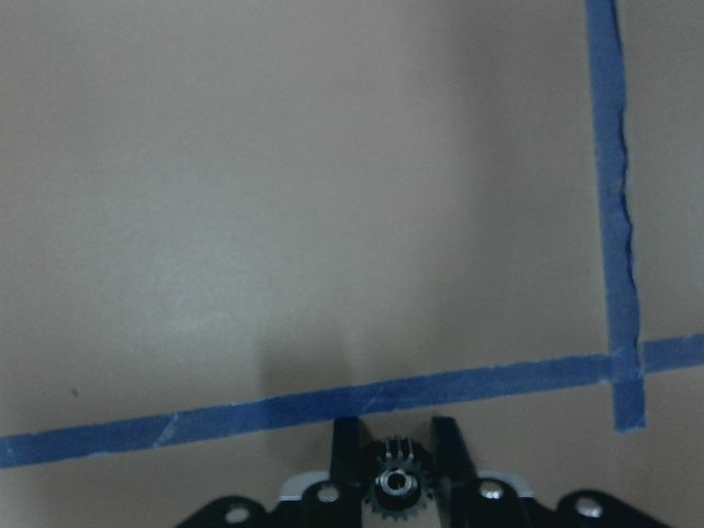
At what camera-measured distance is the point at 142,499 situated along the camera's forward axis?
15.6 cm

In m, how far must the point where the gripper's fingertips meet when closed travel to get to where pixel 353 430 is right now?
0.021

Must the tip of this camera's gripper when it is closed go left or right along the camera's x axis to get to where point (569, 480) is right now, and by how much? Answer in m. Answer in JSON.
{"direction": "right", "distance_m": 0.054}

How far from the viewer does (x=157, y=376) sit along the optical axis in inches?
5.94

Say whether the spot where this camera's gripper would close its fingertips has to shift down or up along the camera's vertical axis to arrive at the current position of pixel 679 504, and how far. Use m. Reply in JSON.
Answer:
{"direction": "down", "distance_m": 0.018}

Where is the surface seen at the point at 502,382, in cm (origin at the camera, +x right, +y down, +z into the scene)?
(4.4, 3.5, 15.4)

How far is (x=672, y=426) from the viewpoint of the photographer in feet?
0.517

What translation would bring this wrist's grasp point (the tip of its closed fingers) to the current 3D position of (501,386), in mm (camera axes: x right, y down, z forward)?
(32, -21, -6)

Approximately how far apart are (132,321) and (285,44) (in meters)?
0.090

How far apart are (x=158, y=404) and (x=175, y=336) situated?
22mm

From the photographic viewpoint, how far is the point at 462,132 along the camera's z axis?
0.144 m

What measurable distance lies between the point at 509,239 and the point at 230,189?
8.1cm

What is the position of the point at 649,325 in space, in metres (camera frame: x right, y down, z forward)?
(0.088, 0.018, 0.153)

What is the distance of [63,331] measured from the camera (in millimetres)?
148

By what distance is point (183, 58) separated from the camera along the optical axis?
13.9cm

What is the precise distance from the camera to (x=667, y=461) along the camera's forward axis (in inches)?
6.26

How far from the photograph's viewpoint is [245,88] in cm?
14.1

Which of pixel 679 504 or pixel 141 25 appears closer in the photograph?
pixel 141 25

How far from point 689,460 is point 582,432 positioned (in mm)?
36

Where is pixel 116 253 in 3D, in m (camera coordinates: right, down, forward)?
(-0.068, -0.004, 0.146)

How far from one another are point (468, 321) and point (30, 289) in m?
0.127

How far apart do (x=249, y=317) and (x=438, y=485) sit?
0.231 feet

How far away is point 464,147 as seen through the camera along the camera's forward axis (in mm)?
144
